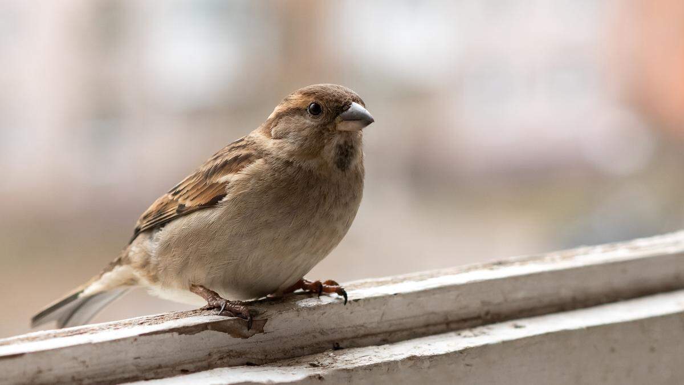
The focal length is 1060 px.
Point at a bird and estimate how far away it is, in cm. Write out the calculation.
Location: (245, 215)
Endpoints: (31, 325), (373, 120)
Size in pixels = √((373 - 31)² + (325 - 120)²) = 399 px
Real size ≈ 13.0 cm
Distance from the camera = focal length × real size / size in pixels = 1060 × 13.0 / 399 = 34.5 cm
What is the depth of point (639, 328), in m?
0.357
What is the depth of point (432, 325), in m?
0.346
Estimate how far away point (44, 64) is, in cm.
43.7
